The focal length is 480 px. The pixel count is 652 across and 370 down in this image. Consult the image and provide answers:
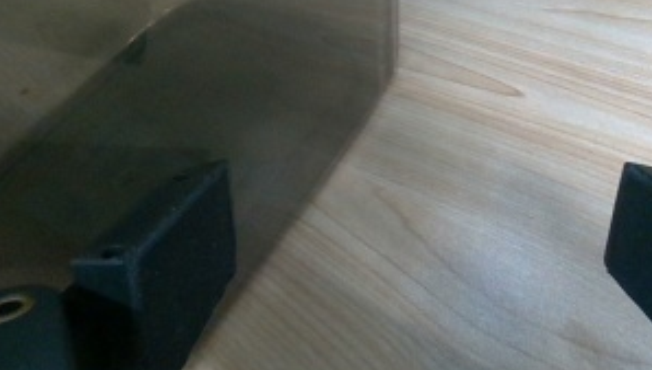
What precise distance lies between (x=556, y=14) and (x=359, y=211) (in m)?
0.11

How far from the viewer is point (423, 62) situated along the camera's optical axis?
179 millimetres

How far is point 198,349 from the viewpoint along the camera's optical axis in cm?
13.8

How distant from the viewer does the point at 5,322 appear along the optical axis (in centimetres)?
6.2

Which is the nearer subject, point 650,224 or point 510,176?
point 650,224

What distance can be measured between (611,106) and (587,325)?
0.08 meters

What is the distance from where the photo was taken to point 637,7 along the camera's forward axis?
0.17m

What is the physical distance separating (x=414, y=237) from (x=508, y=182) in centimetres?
3.4

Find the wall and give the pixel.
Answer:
(130,36)

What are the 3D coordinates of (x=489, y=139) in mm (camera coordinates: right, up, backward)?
(55, 15, -154)

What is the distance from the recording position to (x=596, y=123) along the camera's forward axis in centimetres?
14.7

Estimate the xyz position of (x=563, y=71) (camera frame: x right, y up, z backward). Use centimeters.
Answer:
(8.5, 4.1, -16.2)

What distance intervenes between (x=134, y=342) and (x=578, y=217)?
0.390 feet

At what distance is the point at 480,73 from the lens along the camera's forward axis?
16.9 cm

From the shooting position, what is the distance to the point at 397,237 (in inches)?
5.61

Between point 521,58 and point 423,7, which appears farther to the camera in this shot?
point 423,7

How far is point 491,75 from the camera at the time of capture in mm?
168
